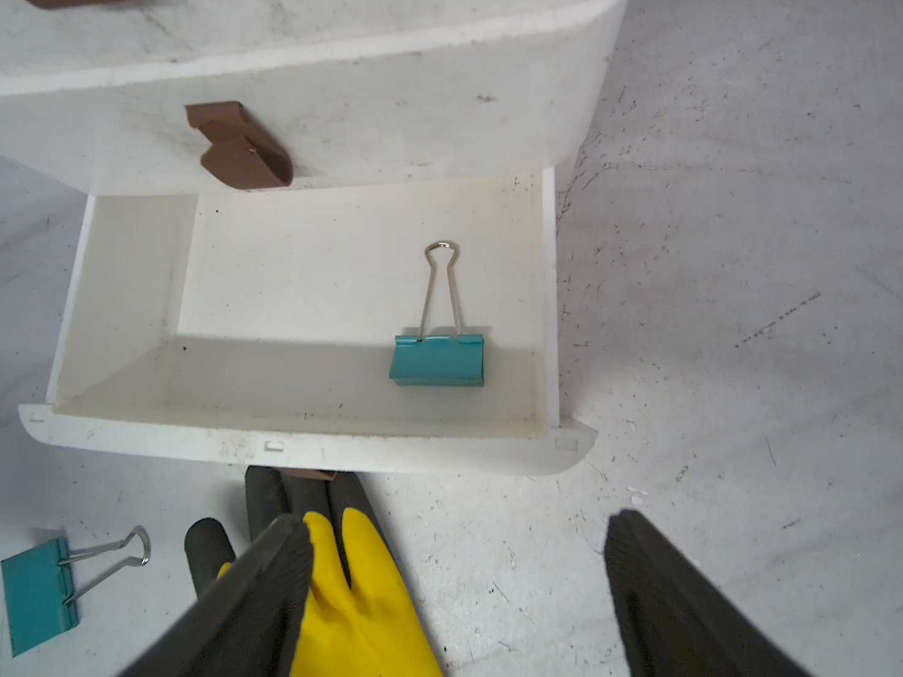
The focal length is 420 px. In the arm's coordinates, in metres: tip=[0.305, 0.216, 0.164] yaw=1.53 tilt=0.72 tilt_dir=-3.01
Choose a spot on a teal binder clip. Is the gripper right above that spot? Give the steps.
Teal binder clip: pixel (434, 360)
Going straight down, the gripper lands at: (483, 481)
Error right in the picture ~ -0.031 m
Error up in the picture ~ 0.052 m
Picture right, in the arm's axes = (cos(yaw), sin(yaw)) = (cos(1.53), sin(1.53)) = (0.041, 0.999)
Picture up, in the arm's axes = (-sin(yaw), cos(yaw)) = (-0.999, 0.041)
Move = error right * picture right + error up * picture up = -0.031 * (0.041, 0.999) + 0.052 * (-0.999, 0.041) = (-0.053, -0.029) m
New position = tip + move = (0.305, 0.216) + (-0.053, -0.029) = (0.252, 0.187) m
Length of the move = sqrt((-0.053)**2 + (-0.029)**2) = 0.060 m
Lined up (within 0.02 m)? 0.060 >= 0.02, so no
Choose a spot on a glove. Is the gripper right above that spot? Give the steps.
Glove: pixel (360, 626)
Going straight down, the gripper lands at: (483, 481)
Error right in the picture ~ -0.069 m
Error up in the picture ~ -0.076 m
Picture right, in the arm's axes = (cos(yaw), sin(yaw)) = (cos(1.53), sin(1.53)) = (0.041, 0.999)
Picture up, in the arm's axes = (-sin(yaw), cos(yaw)) = (-0.999, 0.041)
Move = error right * picture right + error up * picture up = -0.069 * (0.041, 0.999) + (-0.076) * (-0.999, 0.041) = (0.073, -0.072) m
New position = tip + move = (0.305, 0.216) + (0.073, -0.072) = (0.378, 0.144) m
Length of the move = sqrt(0.073**2 + (-0.072)**2) = 0.103 m
Lined up (within 0.02 m)? 0.103 >= 0.02, so no
